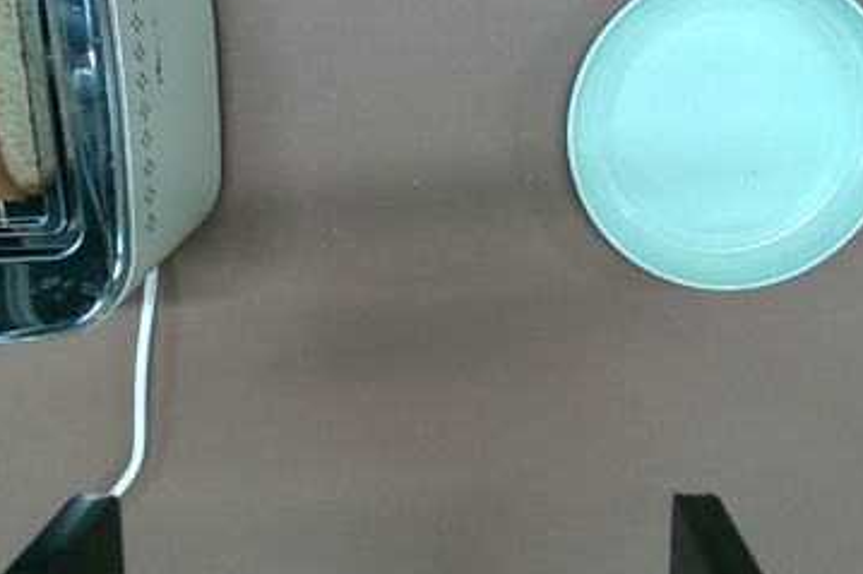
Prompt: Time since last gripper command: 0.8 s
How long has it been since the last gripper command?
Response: 0.8 s

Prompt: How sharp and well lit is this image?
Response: The image is slightly soft, with fairly even, muted lighting and faint shadows.

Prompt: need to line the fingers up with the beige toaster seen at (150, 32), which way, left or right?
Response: left

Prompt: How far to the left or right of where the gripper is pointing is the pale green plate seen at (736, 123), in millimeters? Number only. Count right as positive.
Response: 178

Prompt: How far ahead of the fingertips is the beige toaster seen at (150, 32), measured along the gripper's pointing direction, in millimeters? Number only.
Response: 279

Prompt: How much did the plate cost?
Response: The photo can't tell us that.

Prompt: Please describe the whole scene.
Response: A toaster with bread in its slot sits at the upper left of a brownish surface, with a white cord running from it. A pale green plate is at the upper right, partly cut off by the frame. Two dark gripper fingers show at the bottom corners, and a few small crumbs or specks are scattered on the surface.

